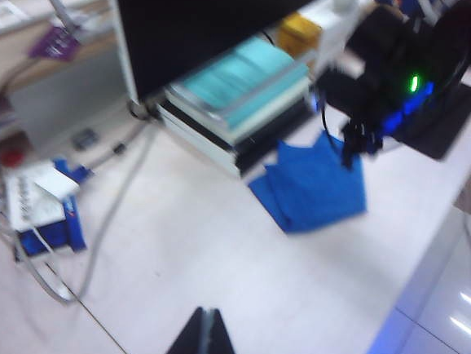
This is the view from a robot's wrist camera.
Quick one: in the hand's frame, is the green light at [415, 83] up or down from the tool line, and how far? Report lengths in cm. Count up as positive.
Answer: -3.6
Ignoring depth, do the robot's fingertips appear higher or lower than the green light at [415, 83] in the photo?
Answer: lower
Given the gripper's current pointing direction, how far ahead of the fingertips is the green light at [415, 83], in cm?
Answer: 32.2
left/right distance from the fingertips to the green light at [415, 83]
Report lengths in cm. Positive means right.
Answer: 18.8
